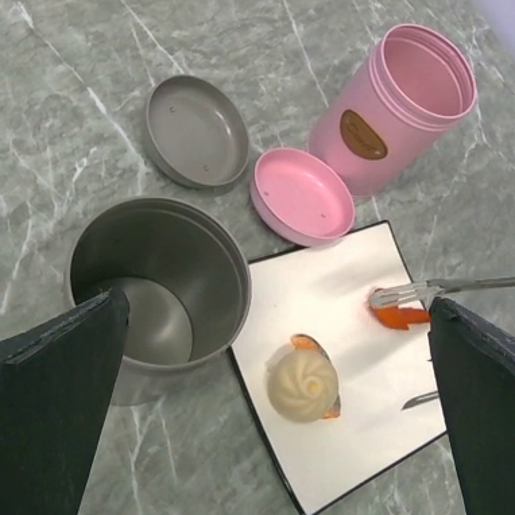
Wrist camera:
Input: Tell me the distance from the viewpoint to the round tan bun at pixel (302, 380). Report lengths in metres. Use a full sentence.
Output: Seen from the camera, the round tan bun at pixel (302, 380) lies at a depth of 0.425 metres.
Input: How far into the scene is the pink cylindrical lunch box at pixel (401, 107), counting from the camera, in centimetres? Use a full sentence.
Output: Relative to the camera, the pink cylindrical lunch box at pixel (401, 107) sits at a depth of 45.8 centimetres.
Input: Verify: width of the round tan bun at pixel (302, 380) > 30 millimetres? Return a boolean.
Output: true
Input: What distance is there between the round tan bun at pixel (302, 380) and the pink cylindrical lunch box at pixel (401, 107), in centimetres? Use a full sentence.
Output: Measured point to point, the round tan bun at pixel (302, 380) and the pink cylindrical lunch box at pixel (401, 107) are 24.7 centimetres apart.
